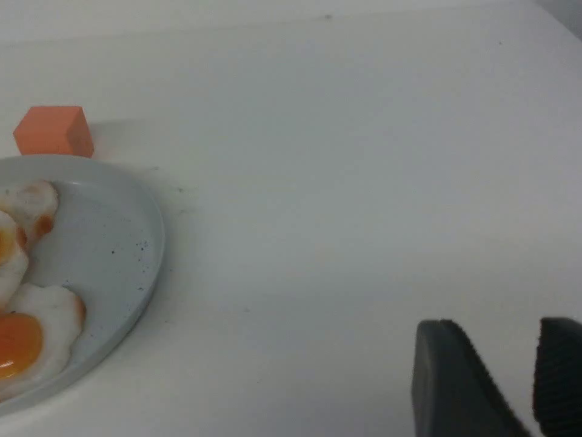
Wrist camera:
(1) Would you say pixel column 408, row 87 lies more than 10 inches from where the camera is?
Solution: yes
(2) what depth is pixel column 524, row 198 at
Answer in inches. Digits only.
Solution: 13.6
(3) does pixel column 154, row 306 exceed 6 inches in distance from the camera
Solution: yes
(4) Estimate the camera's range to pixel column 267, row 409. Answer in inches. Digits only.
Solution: 9.6
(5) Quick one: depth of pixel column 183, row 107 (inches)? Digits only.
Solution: 17.1
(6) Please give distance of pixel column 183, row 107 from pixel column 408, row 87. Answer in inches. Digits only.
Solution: 7.1
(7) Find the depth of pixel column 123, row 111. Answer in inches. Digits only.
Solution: 17.1
